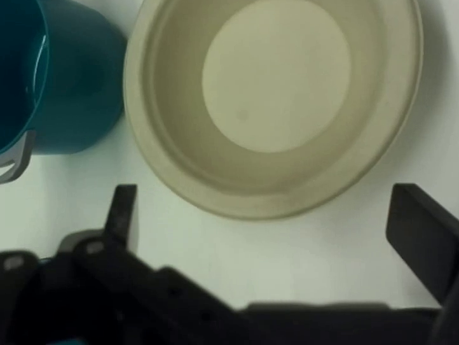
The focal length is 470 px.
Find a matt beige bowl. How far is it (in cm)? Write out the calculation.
Pixel: (276, 74)
Edge pixels: (125, 65), (420, 65)
Span in the image = 420 - 125 = 295 px
Physical span ~ 15.6 cm
Depth = focal length * physical span / span in the image = 470 * 15.6 / 295 = 24.9 cm
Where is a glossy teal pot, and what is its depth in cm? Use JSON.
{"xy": [75, 74], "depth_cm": 27.7}
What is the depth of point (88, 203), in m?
0.340
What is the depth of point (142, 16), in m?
0.274
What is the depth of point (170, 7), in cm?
27.3
